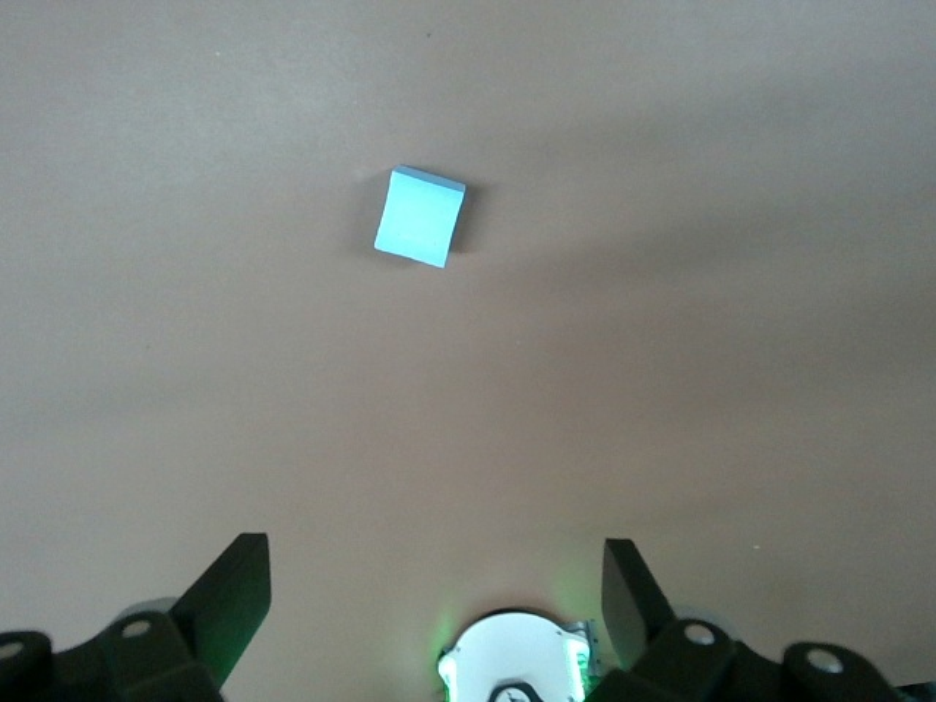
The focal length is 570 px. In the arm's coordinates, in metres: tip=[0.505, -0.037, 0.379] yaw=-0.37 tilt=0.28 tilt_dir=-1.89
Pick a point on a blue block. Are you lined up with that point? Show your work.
Blue block: pixel (424, 201)
Where the gripper would land: (454, 278)
Gap right in the image: about -0.020 m
Gap up in the image: about 0.075 m
Image right, in the arm's axes = (cos(yaw), sin(yaw)) = (cos(-0.37), sin(-0.37)) = (0.932, -0.362)
Image up, in the arm's axes = (-sin(yaw), cos(yaw)) = (0.362, 0.932)
Move = gap right * image right + gap up * image up = -0.020 * (0.932, -0.362) + 0.075 * (0.362, 0.932) = (0.009, 0.077) m
Goal = tip + move = (0.505, -0.037) + (0.009, 0.077) = (0.514, 0.040) m
Length of the move = sqrt(0.009^2 + 0.077^2) = 0.078 m
Lined up (within 0.02 m)? 0.078 >= 0.02, so no
